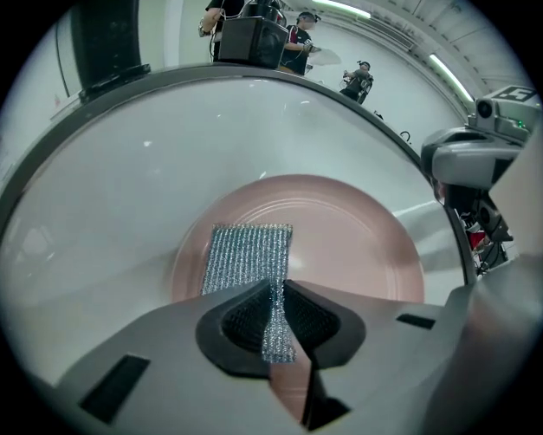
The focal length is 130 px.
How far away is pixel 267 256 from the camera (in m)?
0.115

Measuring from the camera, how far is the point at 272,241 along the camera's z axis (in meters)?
0.118

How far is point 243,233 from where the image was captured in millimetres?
119

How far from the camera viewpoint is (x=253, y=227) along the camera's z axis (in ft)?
0.394

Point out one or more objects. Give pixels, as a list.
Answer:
- plate (352,240)
- mesh (248,256)
